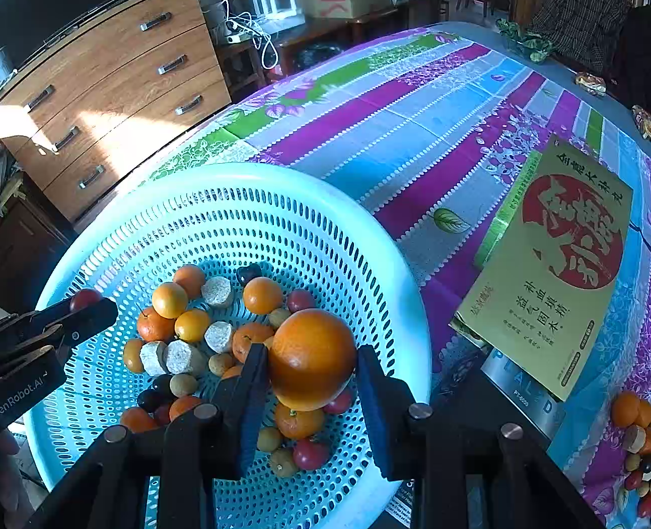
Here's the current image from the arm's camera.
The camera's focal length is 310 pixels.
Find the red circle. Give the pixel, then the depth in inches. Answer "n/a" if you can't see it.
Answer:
column 560, row 262, 7.9in
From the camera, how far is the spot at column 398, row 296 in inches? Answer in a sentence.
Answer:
In camera coordinates, the spot at column 398, row 296 has a depth of 7.7in.
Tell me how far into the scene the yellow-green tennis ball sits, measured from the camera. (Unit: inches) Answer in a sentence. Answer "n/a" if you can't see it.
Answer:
n/a
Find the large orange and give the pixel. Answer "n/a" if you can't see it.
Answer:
column 312, row 358
